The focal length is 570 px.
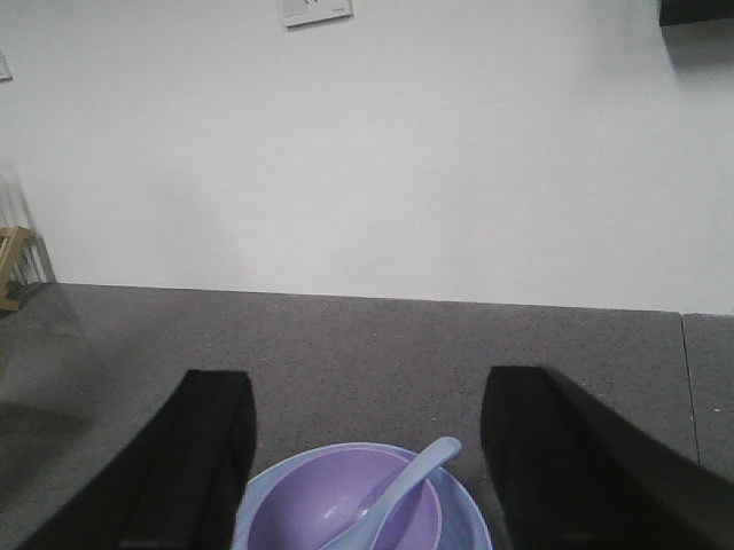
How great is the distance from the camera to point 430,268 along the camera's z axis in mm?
734

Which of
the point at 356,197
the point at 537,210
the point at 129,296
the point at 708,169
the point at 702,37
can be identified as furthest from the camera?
the point at 129,296

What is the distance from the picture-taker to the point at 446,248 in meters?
0.710

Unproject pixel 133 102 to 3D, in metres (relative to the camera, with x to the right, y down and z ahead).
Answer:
(-0.325, -0.217, 0.798)

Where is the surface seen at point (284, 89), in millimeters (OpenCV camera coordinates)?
(-100, -206, 696)

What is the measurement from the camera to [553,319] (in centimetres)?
66.5

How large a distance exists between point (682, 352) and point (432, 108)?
36.2 centimetres

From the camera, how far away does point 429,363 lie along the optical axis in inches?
25.00

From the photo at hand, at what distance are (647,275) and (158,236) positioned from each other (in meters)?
0.695

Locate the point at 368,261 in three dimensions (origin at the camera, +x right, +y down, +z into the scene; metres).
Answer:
(0.003, 0.006, 0.768)

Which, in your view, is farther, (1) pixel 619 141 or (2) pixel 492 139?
(2) pixel 492 139

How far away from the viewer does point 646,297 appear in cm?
64.0

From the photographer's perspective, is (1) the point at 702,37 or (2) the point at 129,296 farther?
(2) the point at 129,296

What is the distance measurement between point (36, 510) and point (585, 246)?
2.070 feet

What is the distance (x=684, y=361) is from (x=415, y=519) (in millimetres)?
322

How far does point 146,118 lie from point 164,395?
38.5cm

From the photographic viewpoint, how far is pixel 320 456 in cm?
44.8

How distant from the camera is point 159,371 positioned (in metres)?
0.750

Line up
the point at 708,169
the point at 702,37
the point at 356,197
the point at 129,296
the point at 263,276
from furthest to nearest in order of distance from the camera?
1. the point at 129,296
2. the point at 263,276
3. the point at 356,197
4. the point at 708,169
5. the point at 702,37

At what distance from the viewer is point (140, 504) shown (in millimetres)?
77

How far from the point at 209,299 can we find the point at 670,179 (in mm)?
647

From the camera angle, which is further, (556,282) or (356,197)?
(356,197)

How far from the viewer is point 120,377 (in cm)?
75.5
